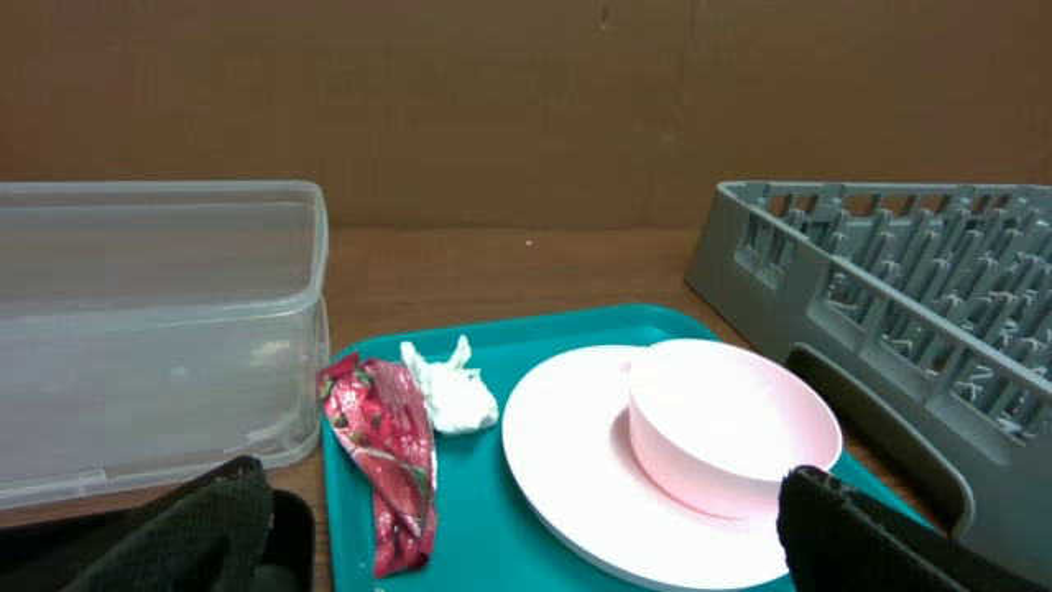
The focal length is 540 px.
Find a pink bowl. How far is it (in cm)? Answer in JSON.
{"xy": [732, 421], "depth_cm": 35.4}
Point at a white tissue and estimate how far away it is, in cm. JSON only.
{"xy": [457, 397], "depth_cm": 32.3}
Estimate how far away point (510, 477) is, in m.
0.31
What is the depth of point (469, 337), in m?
0.41
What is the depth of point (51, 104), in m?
0.48
